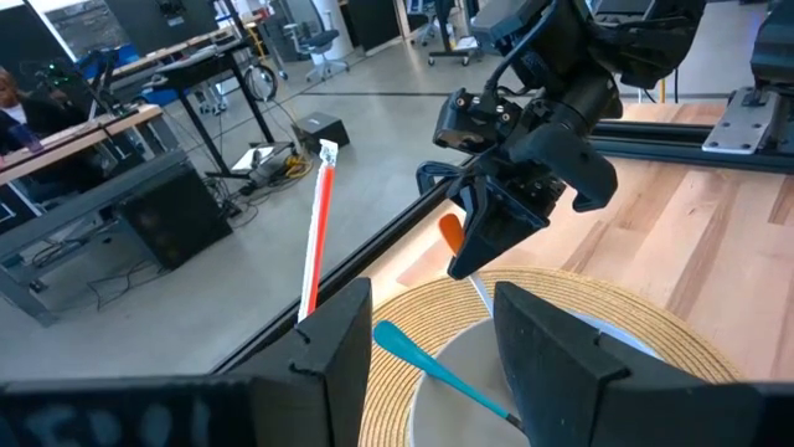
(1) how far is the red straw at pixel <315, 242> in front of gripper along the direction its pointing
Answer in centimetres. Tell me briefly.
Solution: Something like 11.3 cm.
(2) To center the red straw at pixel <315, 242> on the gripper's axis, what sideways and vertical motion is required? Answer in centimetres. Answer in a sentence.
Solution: The gripper should go 5.8 cm to the left and 3.0 cm down.
